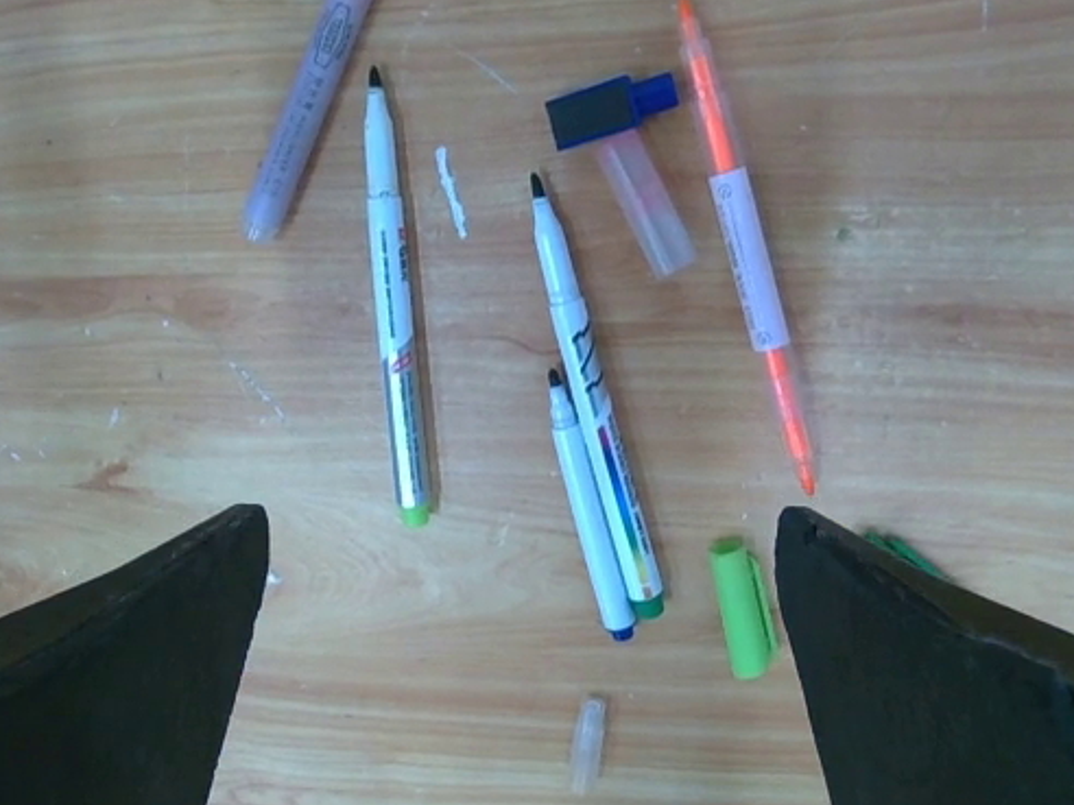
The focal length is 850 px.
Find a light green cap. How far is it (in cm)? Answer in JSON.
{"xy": [741, 607], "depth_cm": 25.2}
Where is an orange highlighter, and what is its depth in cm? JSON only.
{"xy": [747, 256], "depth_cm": 22.3}
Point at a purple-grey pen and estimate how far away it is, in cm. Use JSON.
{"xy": [319, 70], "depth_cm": 22.9}
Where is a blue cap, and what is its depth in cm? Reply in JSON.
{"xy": [616, 114], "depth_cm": 21.7}
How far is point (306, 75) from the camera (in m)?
0.230
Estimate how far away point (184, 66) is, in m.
0.246
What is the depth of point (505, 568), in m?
0.273
